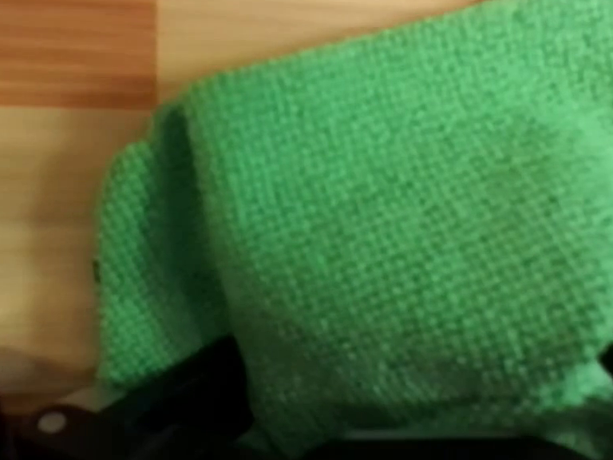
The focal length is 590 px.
Tell me how far it is between the rumpled green woven cloth at (433,223) and point (144,353). 61 millimeters
Camera-to-rumpled green woven cloth at (433,223) range? 105 millimeters
In three-dimensional space, how far apart are point (115,48) and point (381,363)? 76 millimeters
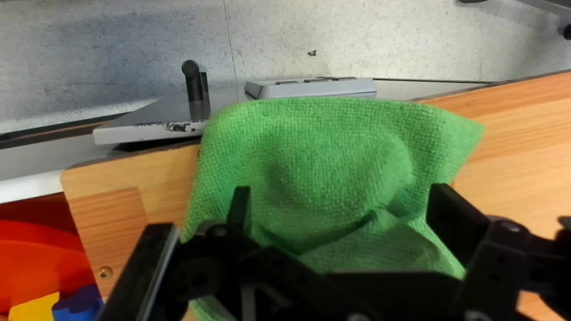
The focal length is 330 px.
Tell me how far it is between the rumpled green cloth at (312,151) and point (464,143). 79 millimeters
Camera-to-point (313,103) range? 172 millimeters
In three-dimensional space, how far apart are point (276,183) and point (447,103)? 119 millimeters
